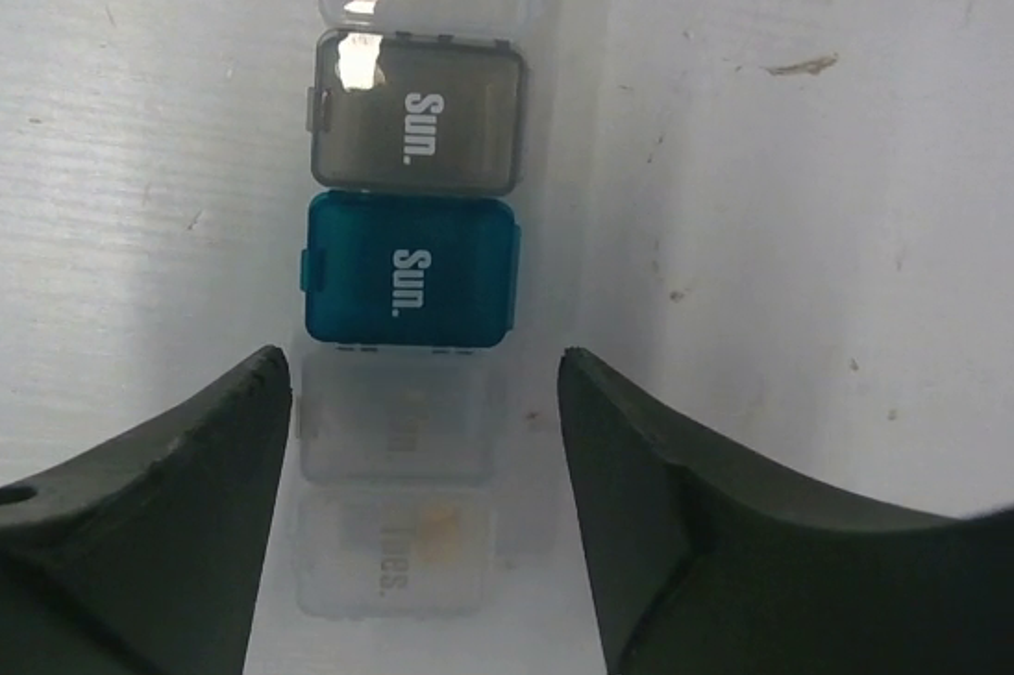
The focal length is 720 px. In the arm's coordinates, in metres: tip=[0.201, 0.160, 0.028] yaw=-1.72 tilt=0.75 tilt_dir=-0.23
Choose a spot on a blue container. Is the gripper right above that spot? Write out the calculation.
Blue container: at (398, 269)
Spot straight below the gripper: (422, 351)
Gap right in the picture ≈ -0.006 m
Gap up in the picture ≈ 0.021 m
Picture right, in the arm's axes = (cos(yaw), sin(yaw)) = (cos(-1.72), sin(-1.72)) = (-0.149, -0.989)
Picture up, in the arm's axes = (-sin(yaw), cos(yaw)) = (0.989, -0.149)
Move = gap right * picture right + gap up * picture up = -0.006 * (-0.149, -0.989) + 0.021 * (0.989, -0.149) = (0.022, 0.003) m
New position = tip + move = (0.201, 0.160) + (0.022, 0.003) = (0.223, 0.163) m
Distance to move = sqrt(0.022^2 + 0.003^2) = 0.022 m
Lined up (within 0.02 m)? 0.022 >= 0.02, so no
